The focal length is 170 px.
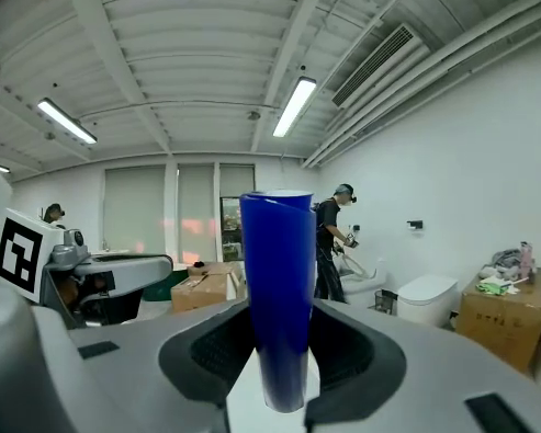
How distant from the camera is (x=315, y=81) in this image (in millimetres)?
1376

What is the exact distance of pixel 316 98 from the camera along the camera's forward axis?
1.949 meters

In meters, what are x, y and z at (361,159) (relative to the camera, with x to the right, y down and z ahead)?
(1.486, -0.954, 2.409)

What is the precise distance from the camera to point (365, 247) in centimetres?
240.4

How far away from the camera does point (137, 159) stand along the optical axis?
115.68 inches

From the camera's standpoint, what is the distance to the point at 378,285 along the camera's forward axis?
1.770 meters

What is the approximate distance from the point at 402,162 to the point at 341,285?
175.2 cm

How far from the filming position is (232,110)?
7.265ft

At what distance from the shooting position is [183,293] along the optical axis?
5.698 feet

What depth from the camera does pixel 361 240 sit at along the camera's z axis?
2.508 meters

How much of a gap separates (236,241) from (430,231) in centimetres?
332.0

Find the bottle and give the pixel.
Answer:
(275,264)

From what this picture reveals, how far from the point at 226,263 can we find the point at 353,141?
2.806m

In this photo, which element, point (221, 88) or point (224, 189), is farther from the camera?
point (224, 189)

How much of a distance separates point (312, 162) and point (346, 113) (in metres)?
1.513

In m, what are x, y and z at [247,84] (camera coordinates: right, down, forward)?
(-0.315, -1.623, 1.741)

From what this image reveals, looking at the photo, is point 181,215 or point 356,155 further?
point 181,215

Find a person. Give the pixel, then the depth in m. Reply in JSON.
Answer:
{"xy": [329, 237], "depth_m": 1.820}

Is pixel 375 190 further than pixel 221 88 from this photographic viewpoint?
Yes
